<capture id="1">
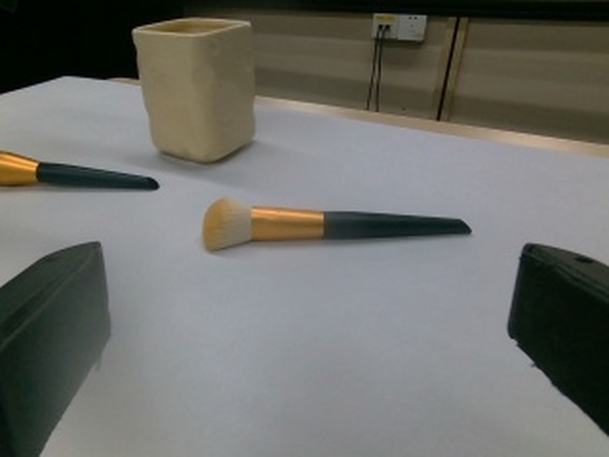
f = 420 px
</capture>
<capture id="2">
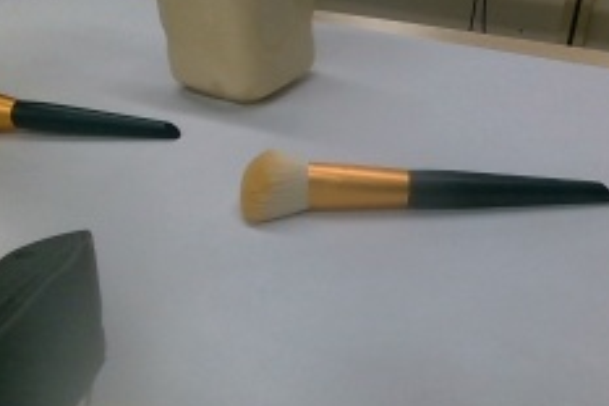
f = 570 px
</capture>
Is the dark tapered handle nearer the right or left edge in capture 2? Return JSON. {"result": "right"}
